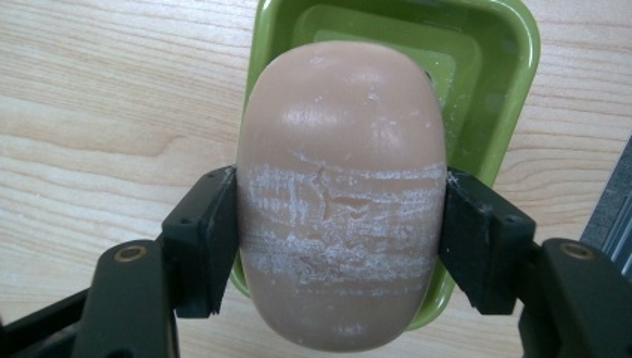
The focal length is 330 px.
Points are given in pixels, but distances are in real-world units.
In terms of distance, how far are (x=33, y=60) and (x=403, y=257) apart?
182 millimetres

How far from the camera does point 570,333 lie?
0.050 metres

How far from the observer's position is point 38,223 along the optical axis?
174 mm

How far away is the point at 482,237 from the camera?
71mm

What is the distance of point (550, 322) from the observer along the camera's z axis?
0.061m

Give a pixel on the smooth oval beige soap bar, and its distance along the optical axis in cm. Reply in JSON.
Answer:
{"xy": [340, 202], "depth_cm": 7.4}

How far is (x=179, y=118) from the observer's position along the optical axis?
0.494 feet

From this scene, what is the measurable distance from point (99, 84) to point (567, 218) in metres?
0.227

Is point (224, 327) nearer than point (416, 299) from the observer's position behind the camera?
No

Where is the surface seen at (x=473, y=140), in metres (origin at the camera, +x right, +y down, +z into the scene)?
(0.057, -0.014, 0.117)

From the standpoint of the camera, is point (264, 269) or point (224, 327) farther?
point (224, 327)

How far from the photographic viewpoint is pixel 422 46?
0.419 ft

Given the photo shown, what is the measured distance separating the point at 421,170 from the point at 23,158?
19.4 cm

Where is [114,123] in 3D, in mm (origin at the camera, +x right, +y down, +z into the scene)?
(-96, -27, 154)

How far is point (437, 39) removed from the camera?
0.124m

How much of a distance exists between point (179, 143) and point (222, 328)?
0.107 m

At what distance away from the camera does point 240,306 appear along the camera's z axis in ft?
0.585

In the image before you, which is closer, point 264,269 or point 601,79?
point 264,269
